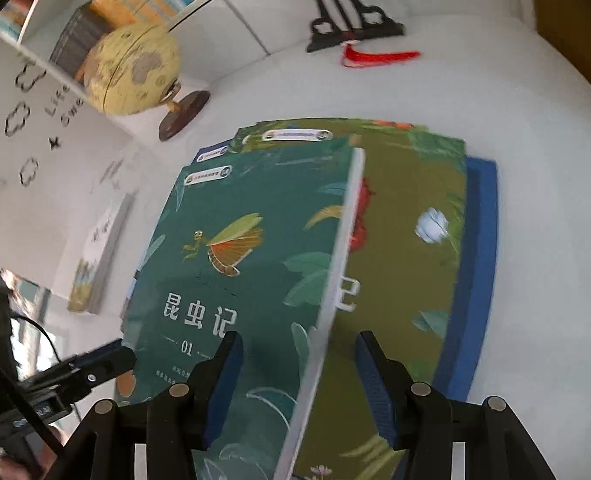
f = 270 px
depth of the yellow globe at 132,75 12.2 in.
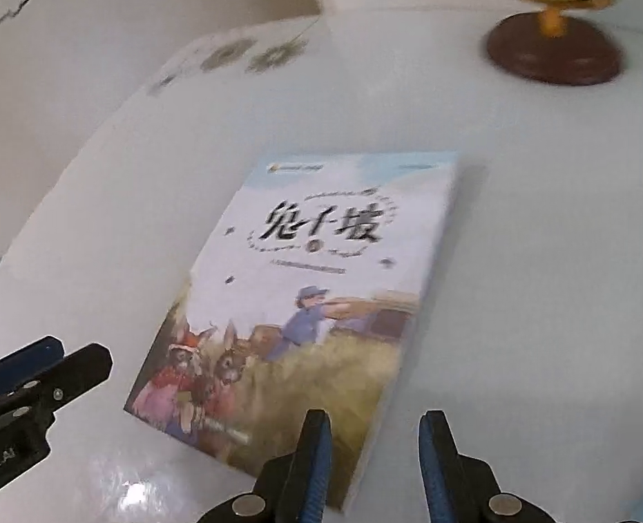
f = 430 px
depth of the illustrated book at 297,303 9.6 in.
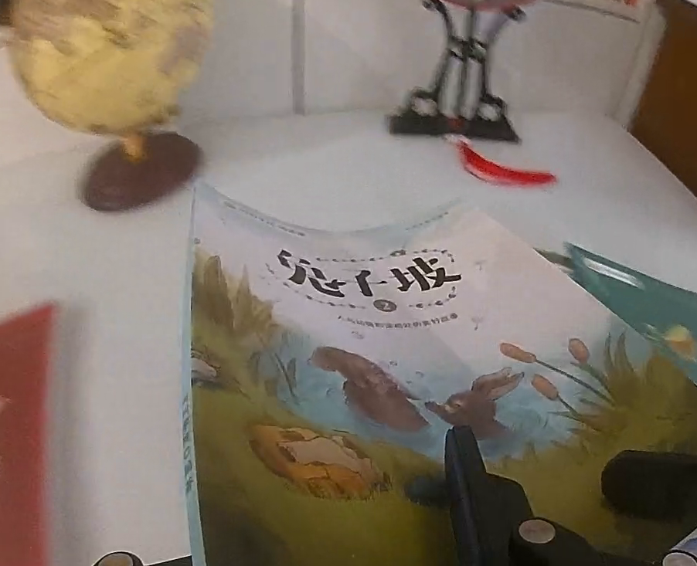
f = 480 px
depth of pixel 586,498 4.5 in.
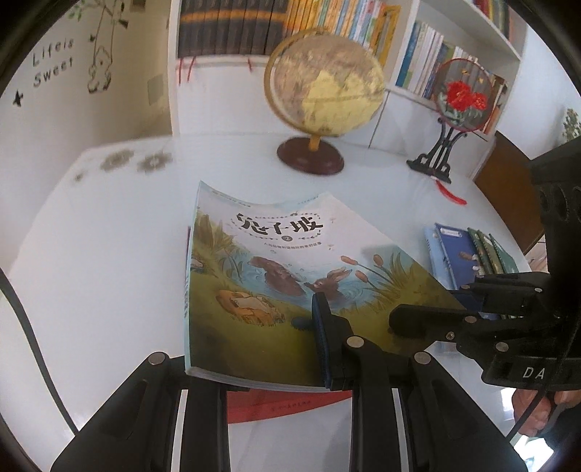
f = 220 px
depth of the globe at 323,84 9.6 in.
